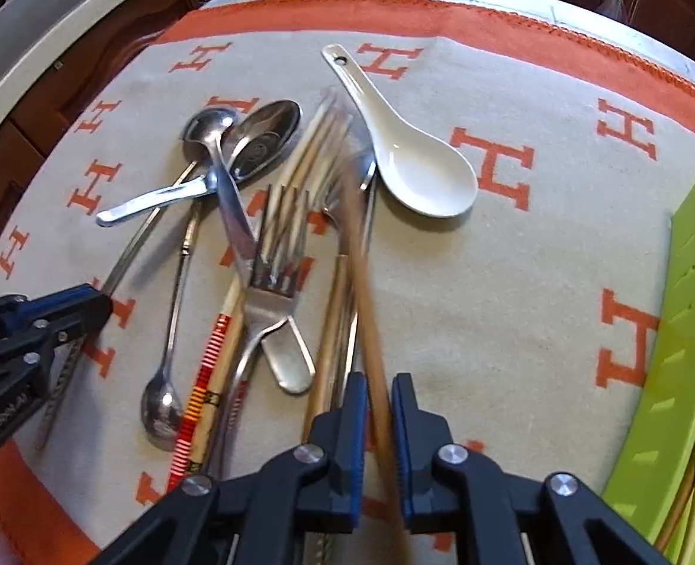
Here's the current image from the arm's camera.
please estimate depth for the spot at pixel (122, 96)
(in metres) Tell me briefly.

The spot at pixel (122, 96) sits 0.267 metres from the camera.

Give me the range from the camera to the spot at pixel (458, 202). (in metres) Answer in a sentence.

The spot at pixel (458, 202) is at a depth of 0.149 metres.

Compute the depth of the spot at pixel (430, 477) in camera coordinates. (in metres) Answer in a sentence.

The distance between the lens and the spot at pixel (430, 477) is 0.075 metres.

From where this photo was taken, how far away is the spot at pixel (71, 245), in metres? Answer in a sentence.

The camera depth at the spot at pixel (71, 245) is 0.195 metres.

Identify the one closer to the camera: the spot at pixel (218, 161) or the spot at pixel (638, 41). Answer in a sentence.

From the camera's viewpoint, the closer of the spot at pixel (218, 161) and the spot at pixel (638, 41) is the spot at pixel (218, 161).

